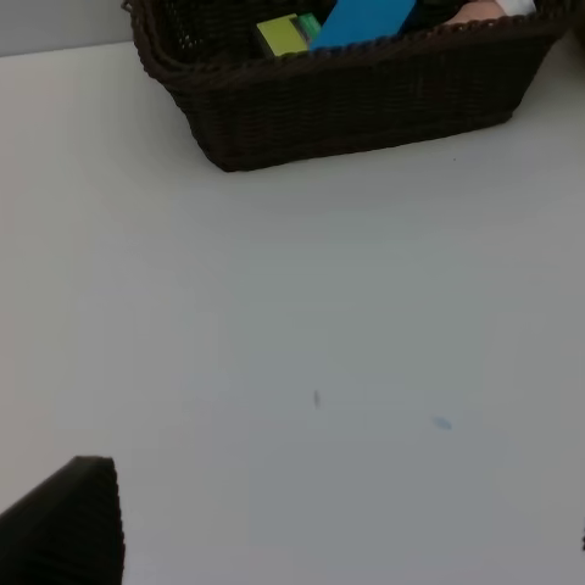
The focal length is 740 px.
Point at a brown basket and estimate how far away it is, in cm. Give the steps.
Position in the image: (422, 84)
Endpoints: (165, 85), (528, 85)
Size in the image = 528 - 165 = 363 px
Physical size ≈ 24.9 cm
Depth = focal length × physical size / size in the image = 740 × 24.9 / 363 = 50.8 cm
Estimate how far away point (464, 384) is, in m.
0.420
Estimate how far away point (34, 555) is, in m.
0.092
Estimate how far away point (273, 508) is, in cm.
37.5
